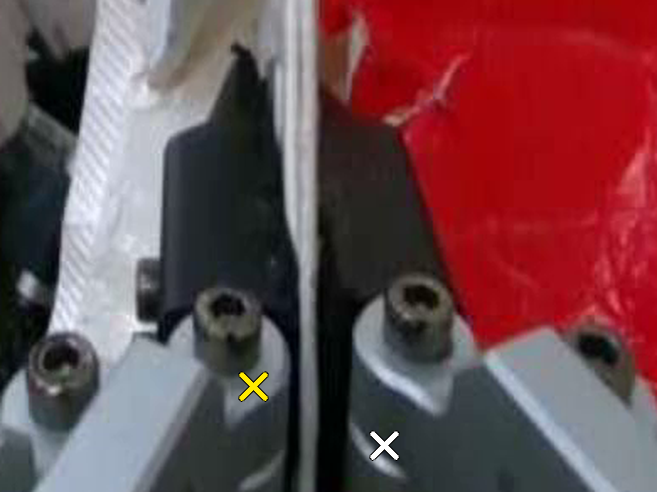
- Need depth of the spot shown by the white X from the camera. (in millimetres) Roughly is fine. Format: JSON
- {"estimate_mm": 96}
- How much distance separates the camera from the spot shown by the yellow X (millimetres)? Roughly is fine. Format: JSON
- {"estimate_mm": 92}
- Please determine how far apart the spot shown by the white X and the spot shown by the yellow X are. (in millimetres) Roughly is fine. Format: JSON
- {"estimate_mm": 16}
